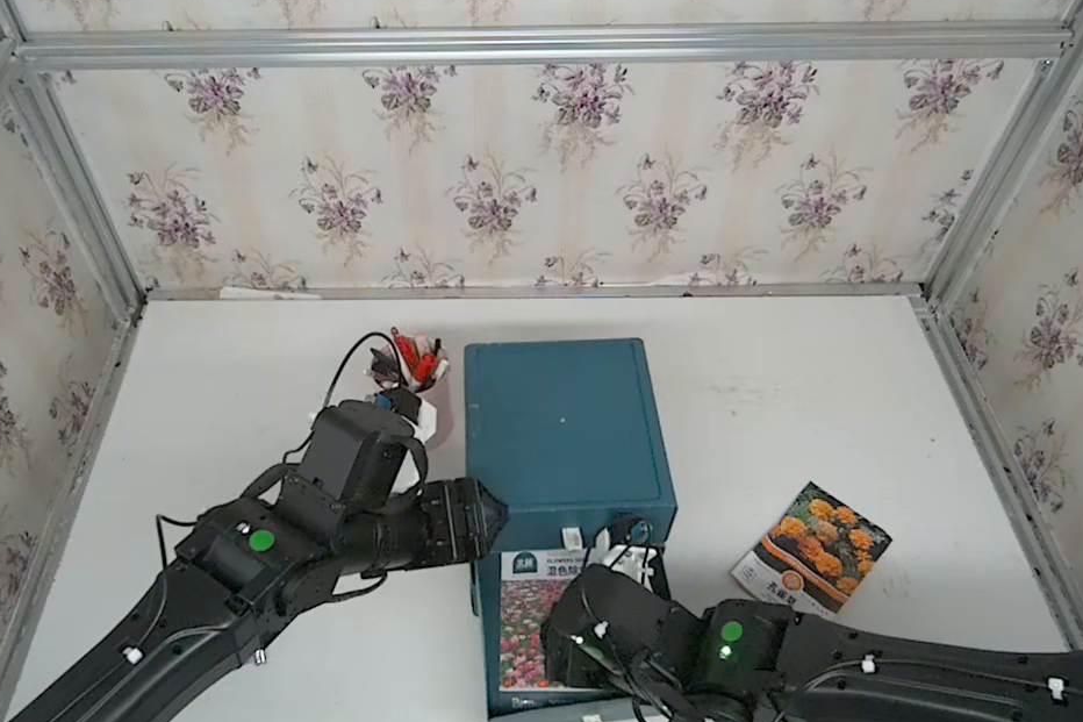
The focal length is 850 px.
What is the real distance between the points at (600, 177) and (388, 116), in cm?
29.0
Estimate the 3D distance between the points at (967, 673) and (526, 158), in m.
0.801
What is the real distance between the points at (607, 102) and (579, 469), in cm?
50.8
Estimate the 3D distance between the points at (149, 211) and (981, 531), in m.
1.130
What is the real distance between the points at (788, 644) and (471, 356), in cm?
42.4
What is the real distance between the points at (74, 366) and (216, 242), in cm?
25.0
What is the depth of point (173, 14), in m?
0.950
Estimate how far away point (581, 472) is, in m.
0.771
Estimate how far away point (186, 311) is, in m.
1.233
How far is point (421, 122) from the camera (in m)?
1.064
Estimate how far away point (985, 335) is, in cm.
118.4
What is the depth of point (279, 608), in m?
0.523
